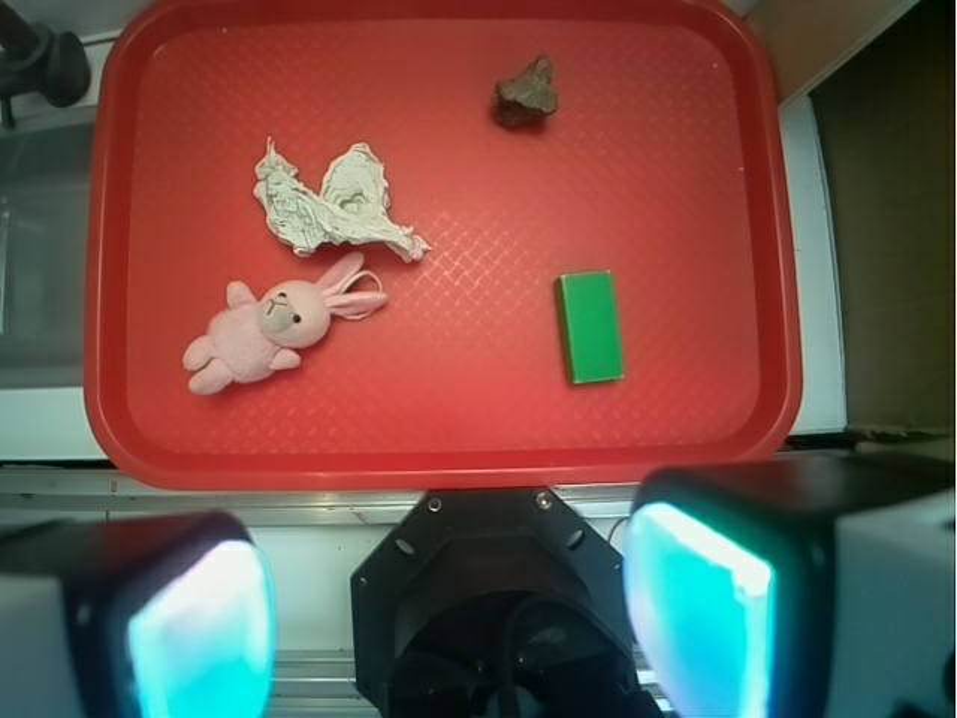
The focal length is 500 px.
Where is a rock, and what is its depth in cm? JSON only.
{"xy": [528, 93], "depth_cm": 26.5}
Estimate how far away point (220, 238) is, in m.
0.287
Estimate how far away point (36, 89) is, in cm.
27.7
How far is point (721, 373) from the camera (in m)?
0.289
